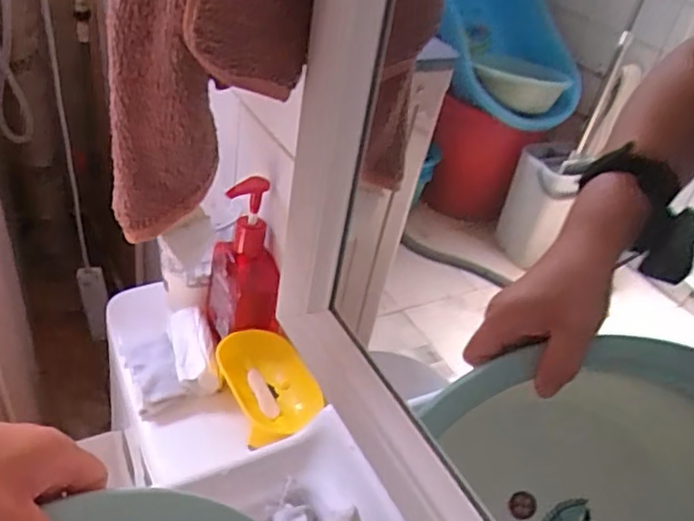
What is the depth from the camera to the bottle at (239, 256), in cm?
75.5
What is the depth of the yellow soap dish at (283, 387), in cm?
71.9
